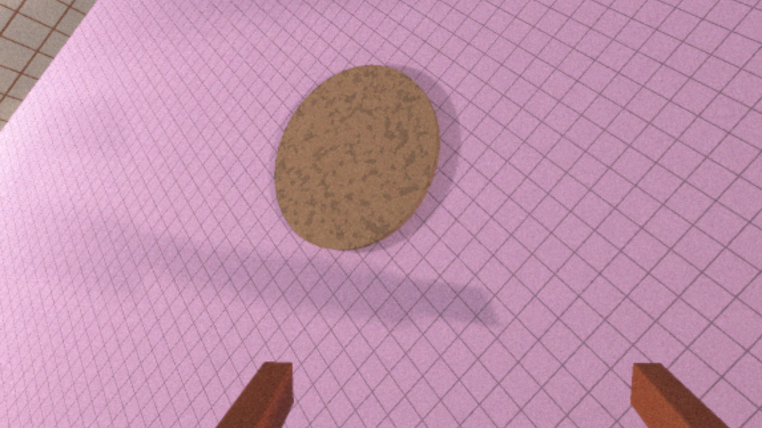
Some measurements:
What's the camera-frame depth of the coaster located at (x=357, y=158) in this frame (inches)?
7.2in
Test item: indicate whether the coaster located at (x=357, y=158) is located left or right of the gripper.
left
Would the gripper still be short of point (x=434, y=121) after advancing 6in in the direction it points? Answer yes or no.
no
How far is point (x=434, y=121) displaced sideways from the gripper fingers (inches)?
0.2in left
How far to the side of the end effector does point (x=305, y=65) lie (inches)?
2.9in left
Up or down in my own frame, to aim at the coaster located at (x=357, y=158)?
up
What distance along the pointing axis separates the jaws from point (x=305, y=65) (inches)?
5.3in
